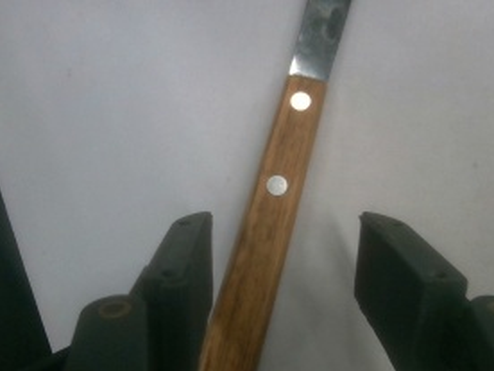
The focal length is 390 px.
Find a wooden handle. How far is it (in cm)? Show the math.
Location: (265, 242)
Edges: (238, 234), (285, 247)
Size in pixels = √((285 - 238)² + (247 - 234)²) = 49 px
True size ≈ 1.4 cm
Depth = focal length · true size / size in pixels = 390 · 1.4 / 49 = 11.1 cm
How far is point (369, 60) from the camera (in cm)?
13.0
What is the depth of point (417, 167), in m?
0.12
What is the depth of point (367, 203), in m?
0.12
